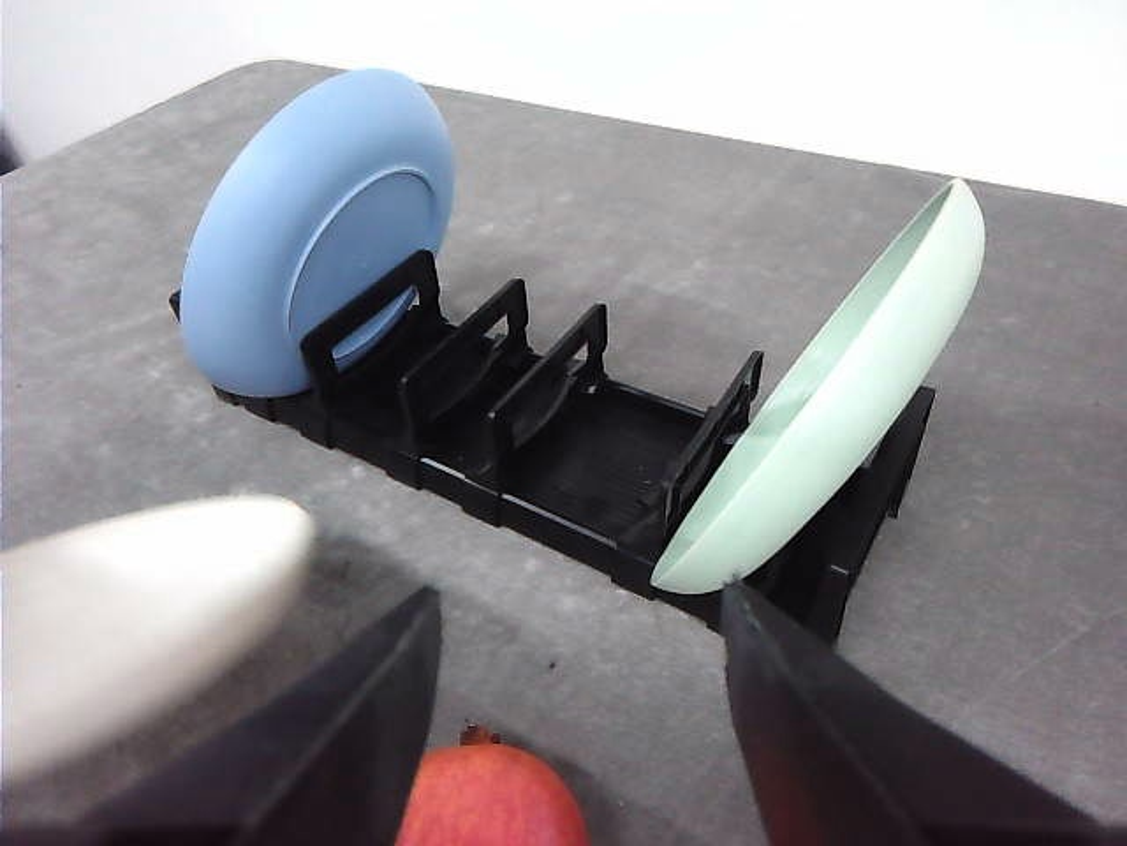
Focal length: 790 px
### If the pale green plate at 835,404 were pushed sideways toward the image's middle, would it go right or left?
left

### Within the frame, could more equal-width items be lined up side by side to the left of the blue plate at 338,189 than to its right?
no

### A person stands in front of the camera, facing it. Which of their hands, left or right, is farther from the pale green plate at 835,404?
right

